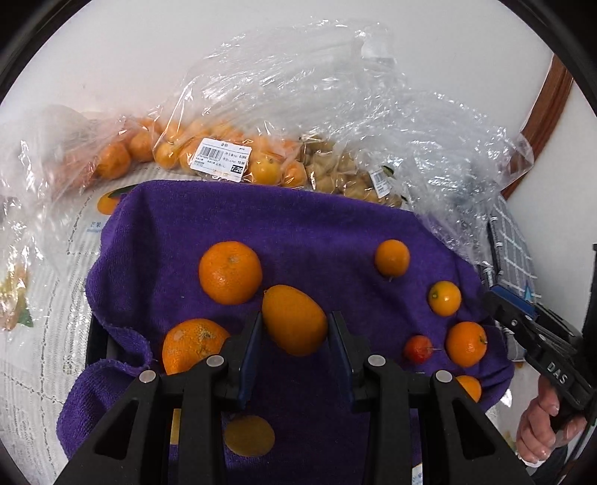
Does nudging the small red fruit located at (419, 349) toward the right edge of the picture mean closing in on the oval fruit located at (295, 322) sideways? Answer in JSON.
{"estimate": "no"}

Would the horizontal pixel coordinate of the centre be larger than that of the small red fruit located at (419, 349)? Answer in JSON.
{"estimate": "no"}

